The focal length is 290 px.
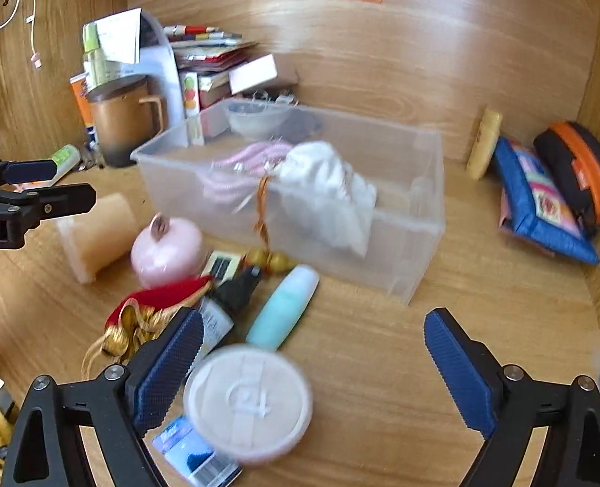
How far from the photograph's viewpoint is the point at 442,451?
12.7 centimetres

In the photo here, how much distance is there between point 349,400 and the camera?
0.517 ft

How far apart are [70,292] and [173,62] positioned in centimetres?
29.0

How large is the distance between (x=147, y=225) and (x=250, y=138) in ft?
0.590

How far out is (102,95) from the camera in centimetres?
26.9

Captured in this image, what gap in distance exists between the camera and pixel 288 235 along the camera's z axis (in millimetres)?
212

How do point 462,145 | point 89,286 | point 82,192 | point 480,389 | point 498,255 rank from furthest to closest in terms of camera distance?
point 462,145 > point 498,255 > point 89,286 > point 82,192 > point 480,389

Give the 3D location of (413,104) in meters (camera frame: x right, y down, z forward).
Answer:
(0.158, -0.195, 0.356)

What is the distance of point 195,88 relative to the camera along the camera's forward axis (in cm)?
33.0

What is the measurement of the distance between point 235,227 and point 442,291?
17.7cm

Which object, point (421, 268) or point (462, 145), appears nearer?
point (421, 268)

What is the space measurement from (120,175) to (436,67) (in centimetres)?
45.0

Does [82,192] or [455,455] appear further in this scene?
[82,192]

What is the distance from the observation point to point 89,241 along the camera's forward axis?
0.186 m

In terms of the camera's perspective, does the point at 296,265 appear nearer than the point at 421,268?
No

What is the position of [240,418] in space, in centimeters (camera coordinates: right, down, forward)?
(-2.9, 8.4, 12.1)

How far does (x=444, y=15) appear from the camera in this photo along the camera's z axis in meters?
0.254

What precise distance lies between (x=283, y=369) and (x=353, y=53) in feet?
1.275

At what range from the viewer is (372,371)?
6.74 inches

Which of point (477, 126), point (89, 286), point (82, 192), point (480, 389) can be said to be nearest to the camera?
point (480, 389)

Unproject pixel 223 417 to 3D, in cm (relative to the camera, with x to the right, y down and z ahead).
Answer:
(-3.7, 8.4, 12.0)

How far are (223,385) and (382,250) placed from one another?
0.413 feet

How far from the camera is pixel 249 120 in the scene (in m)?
0.342
